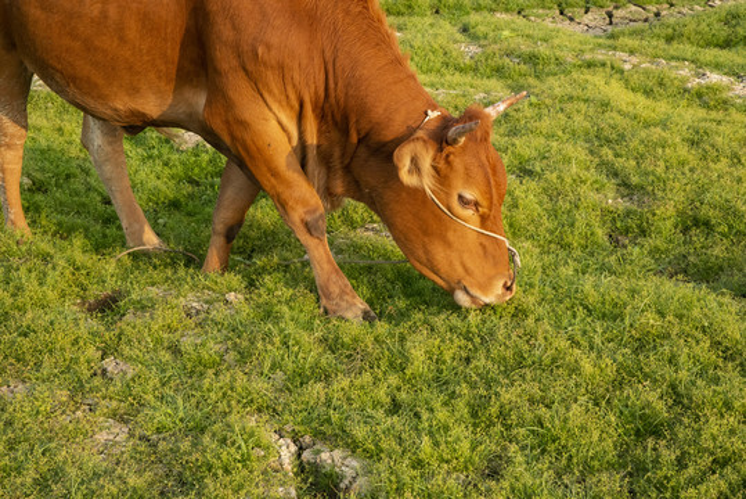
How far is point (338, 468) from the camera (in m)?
3.342
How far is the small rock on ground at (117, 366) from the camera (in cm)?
402.7
